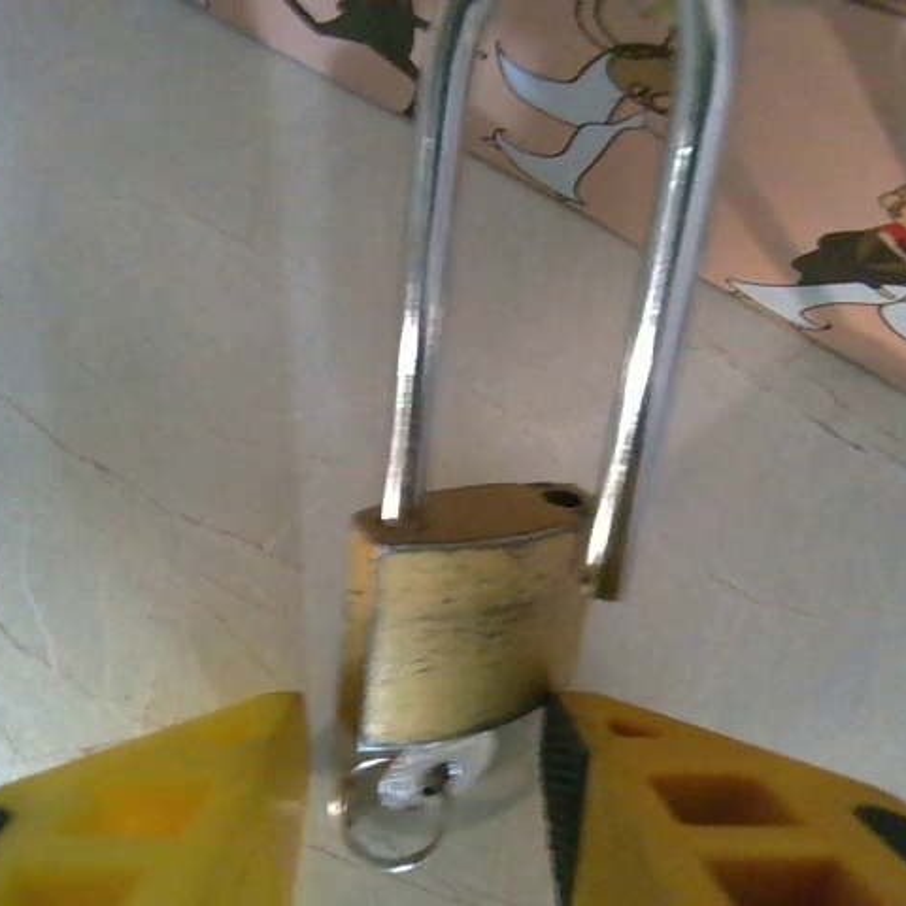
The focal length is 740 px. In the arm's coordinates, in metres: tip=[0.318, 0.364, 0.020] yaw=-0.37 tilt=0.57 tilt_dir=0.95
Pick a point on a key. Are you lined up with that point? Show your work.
Key: pixel (399, 803)
Going straight down, the gripper lands at: (429, 735)
Offset right in the image: about -0.004 m
Offset up in the image: about -0.009 m
Image right, in the arm's axes = (cos(yaw), sin(yaw)) = (cos(-0.37), sin(-0.37)) = (0.932, -0.362)
Image up, in the arm's axes = (-sin(yaw), cos(yaw)) = (0.362, 0.932)
Move = offset right * image right + offset up * image up = -0.004 * (0.932, -0.362) + (-0.009) * (0.362, 0.932) = (-0.007, -0.007) m
Target = tip + move = (0.318, 0.364) + (-0.007, -0.007) = (0.311, 0.357) m
Length of the move = sqrt((-0.007)^2 + (-0.007)^2) = 0.010 m
Lined up (within 0.02 m)? 0.010 < 0.02, so yes
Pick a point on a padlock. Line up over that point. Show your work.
Padlock: pixel (461, 614)
Going straight down, the gripper lands at: (429, 735)
Offset right in the image: about 0.001 m
Offset up in the image: about 0.017 m
Image right, in the arm's axes = (cos(yaw), sin(yaw)) = (cos(-0.37), sin(-0.37)) = (0.932, -0.362)
Image up, in the arm's axes = (-sin(yaw), cos(yaw)) = (0.362, 0.932)
Move = offset right * image right + offset up * image up = 0.001 * (0.932, -0.362) + 0.017 * (0.362, 0.932) = (0.007, 0.015) m
Target = tip + move = (0.318, 0.364) + (0.007, 0.015) = (0.325, 0.379) m
Length of the move = sqrt(0.007^2 + 0.015^2) = 0.017 m
Lined up before the move (within 0.02 m)? 0.017 < 0.02, so yes
